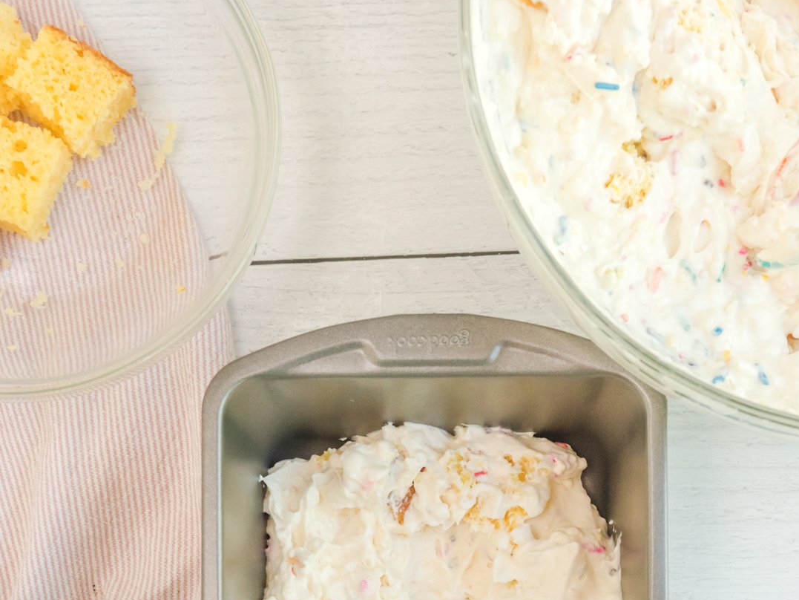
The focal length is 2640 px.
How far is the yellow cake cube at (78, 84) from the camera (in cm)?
82.2
